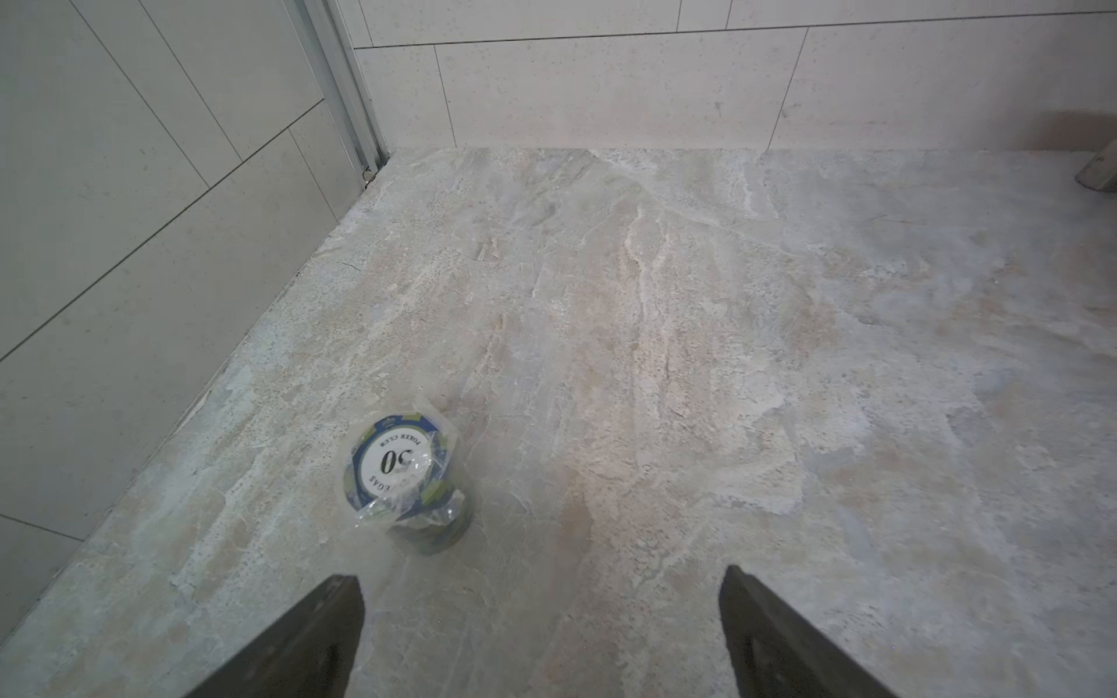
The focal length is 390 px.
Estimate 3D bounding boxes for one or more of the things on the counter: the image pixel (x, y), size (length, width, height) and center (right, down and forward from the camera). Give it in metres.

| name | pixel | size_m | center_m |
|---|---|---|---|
| wrapped poker chip stack | [398, 480] | [0.042, 0.036, 0.046] | [-0.055, 0.053, 0.152] |

